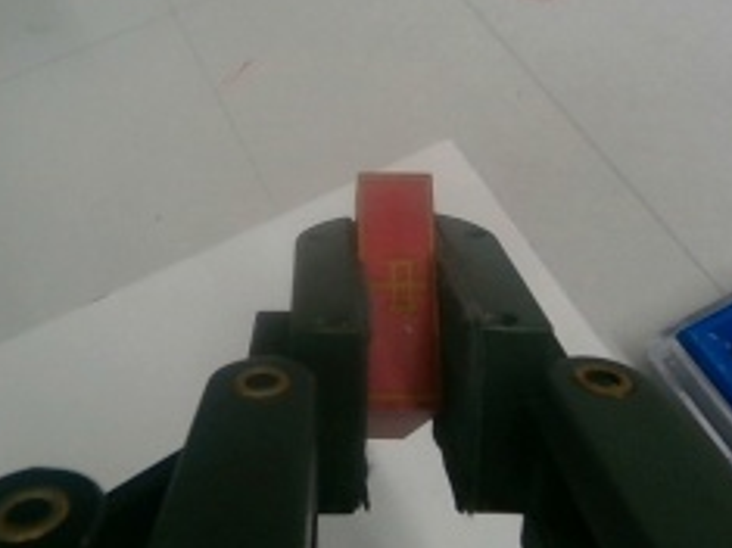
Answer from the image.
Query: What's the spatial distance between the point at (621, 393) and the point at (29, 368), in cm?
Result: 16 cm
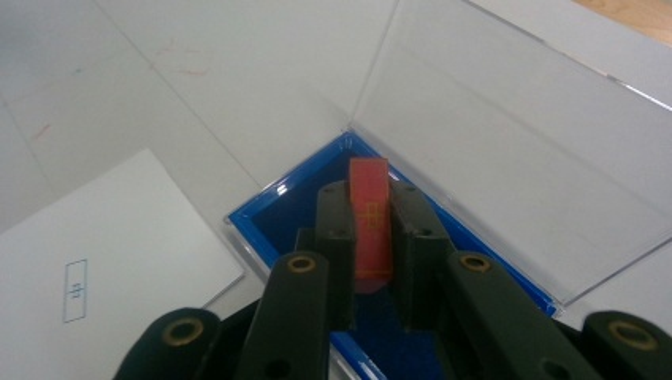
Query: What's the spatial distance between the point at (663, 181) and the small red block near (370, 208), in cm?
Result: 20 cm
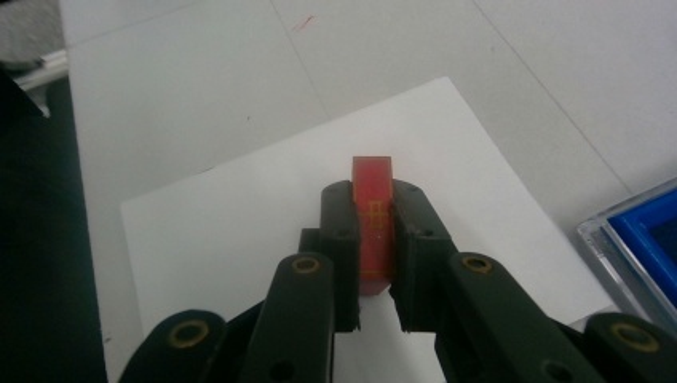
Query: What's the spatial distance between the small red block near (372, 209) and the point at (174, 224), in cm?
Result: 8 cm
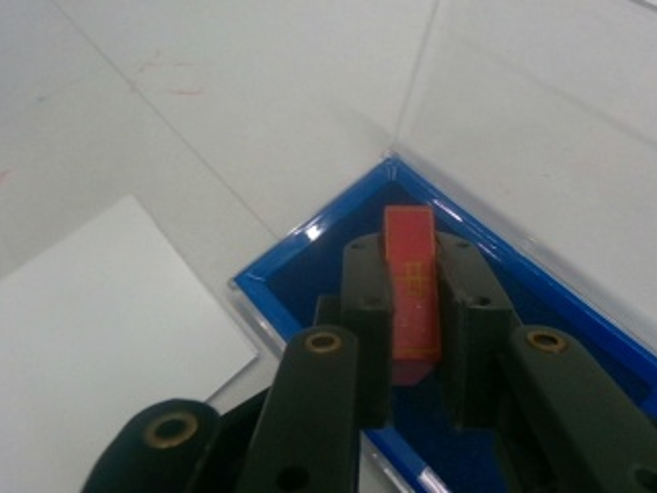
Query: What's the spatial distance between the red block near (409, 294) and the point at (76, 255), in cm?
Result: 17 cm
